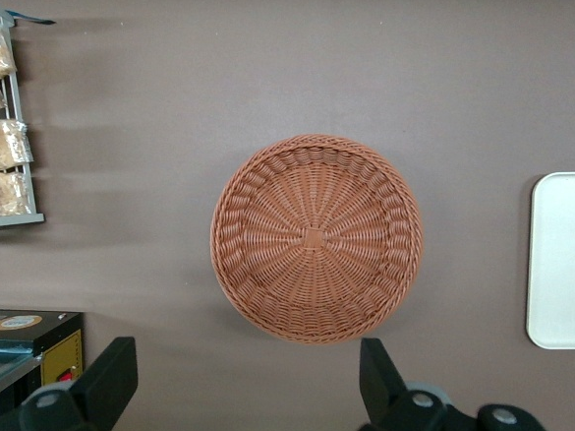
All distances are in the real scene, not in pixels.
### What's the spatial distance between the spot at (199, 114) and the spot at (114, 200)? Round it. Reply in plain English.
In the real scene, the spot at (199, 114) and the spot at (114, 200) are separated by 19 cm, point to point.

### What distance is the spot at (114, 200) from the camera at? Round it. Reply in plain English.
The spot at (114, 200) sits 59 cm from the camera.

### Distance of the spot at (199, 114) from the lens? Round it. Reply in plain English.
From the lens, the spot at (199, 114) is about 58 cm away.

### How far are the spot at (226, 20) and the spot at (546, 93) from each other? Round it. Reply in plain English.
The spot at (546, 93) lies at a distance from the spot at (226, 20) of about 48 cm.

### Find the distance between the spot at (403, 226) and the spot at (218, 394). Round it. Reply in plain English.
Measured point to point, the spot at (403, 226) and the spot at (218, 394) are 39 cm apart.

### Depth to the spot at (218, 394), please. Round it. Reply in plain English.
The camera sees the spot at (218, 394) at a depth of 60 cm.

